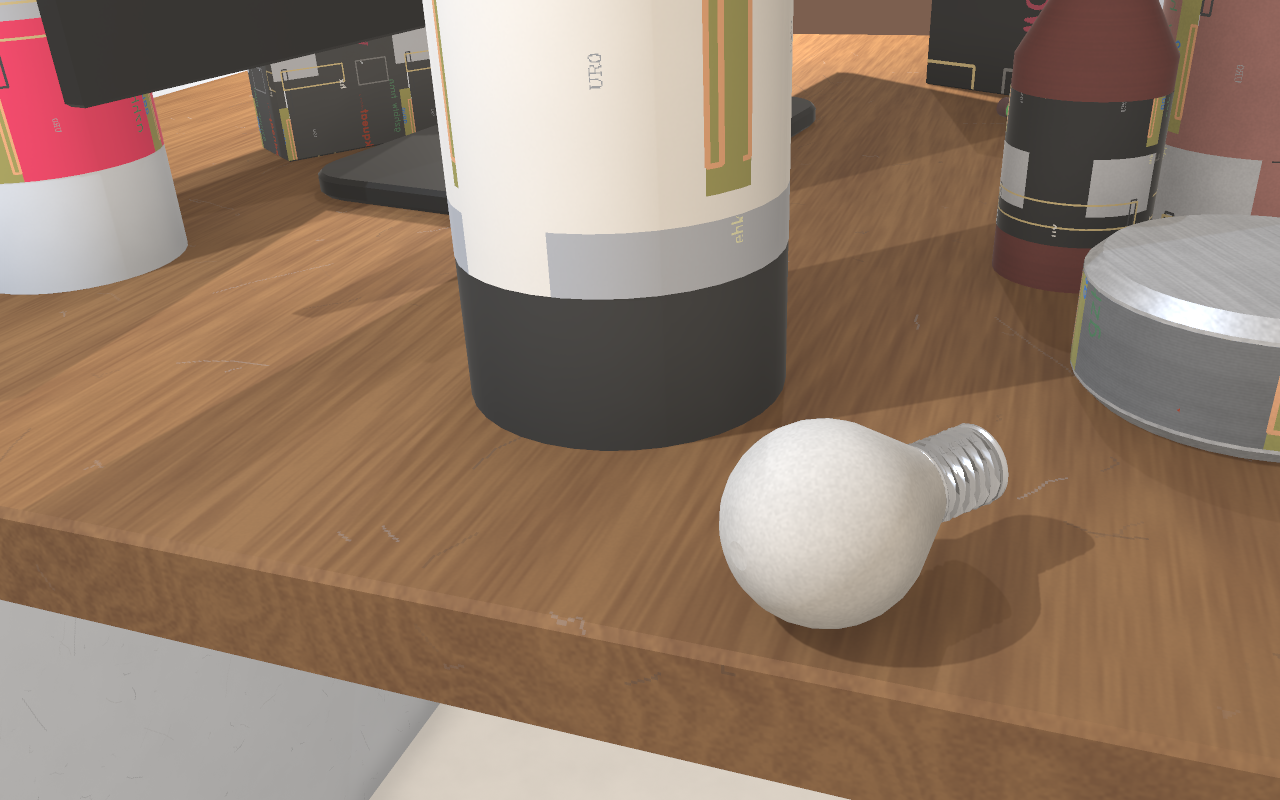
Depth estimate for the bulb located at [847, 514], please. Use mm. Answer in JSON. Answer: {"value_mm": 184}
Please compute the straight-line distance between the bulb located at [847, 514] and pixel [802, 67]. Use mm. Answer in JSON. Answer: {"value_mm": 584}
How much extra depth does pixel [502, 401] have over pixel [766, 10] (mm)? Answer in JSON. Answer: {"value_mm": 39}
i need the depth for pixel [1222, 287]
Use mm. Answer in JSON. Answer: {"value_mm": 255}
how far between pixel [1222, 287] and pixel [502, 401]
Use mm. Answer in JSON. Answer: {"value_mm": 174}
If I'm looking through this camera, how far away is pixel [667, 249] (mm)? Answer in JSON. Answer: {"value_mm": 248}
